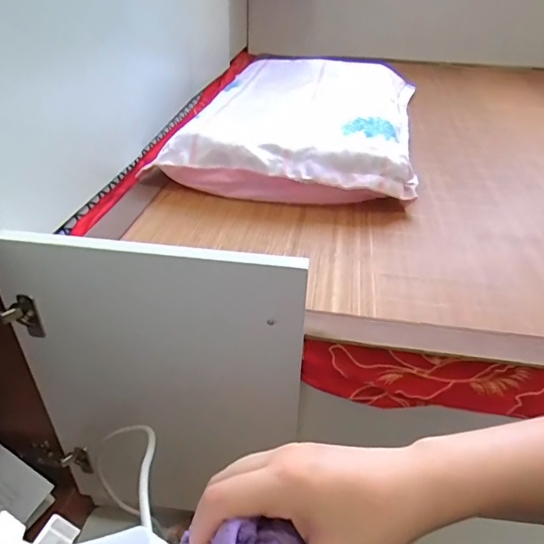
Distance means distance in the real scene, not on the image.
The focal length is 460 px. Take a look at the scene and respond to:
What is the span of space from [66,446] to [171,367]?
9.35 inches

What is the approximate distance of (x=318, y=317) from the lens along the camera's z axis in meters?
0.512

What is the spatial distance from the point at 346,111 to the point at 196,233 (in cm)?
46.5

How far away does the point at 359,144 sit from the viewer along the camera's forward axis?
28.28 inches

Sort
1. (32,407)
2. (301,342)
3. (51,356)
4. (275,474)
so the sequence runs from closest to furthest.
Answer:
(275,474), (301,342), (51,356), (32,407)

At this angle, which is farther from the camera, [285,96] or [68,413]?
[285,96]

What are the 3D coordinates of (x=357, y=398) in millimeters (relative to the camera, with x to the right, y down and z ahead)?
(96, 143, 515)

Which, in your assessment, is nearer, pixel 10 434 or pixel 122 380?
pixel 122 380

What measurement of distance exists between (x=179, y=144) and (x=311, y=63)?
53.5cm

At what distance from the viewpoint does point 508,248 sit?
25.32 inches

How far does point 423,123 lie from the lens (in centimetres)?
104.0

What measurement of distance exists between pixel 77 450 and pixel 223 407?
24.0 centimetres

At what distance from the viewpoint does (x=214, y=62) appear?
3.656ft

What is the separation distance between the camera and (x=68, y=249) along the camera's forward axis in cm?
44.4

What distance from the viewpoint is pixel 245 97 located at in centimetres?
92.2

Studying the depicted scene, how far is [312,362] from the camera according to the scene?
1.675ft

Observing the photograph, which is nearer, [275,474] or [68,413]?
[275,474]

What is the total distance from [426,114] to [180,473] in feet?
2.984

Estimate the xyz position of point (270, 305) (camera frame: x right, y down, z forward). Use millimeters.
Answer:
(-2, 33, 449)

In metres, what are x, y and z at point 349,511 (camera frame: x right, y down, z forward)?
(0.040, 0.125, 0.239)

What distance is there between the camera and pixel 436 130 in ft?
3.390

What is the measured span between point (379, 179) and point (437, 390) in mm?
335

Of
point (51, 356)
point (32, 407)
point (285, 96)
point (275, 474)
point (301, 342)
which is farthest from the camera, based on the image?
point (285, 96)
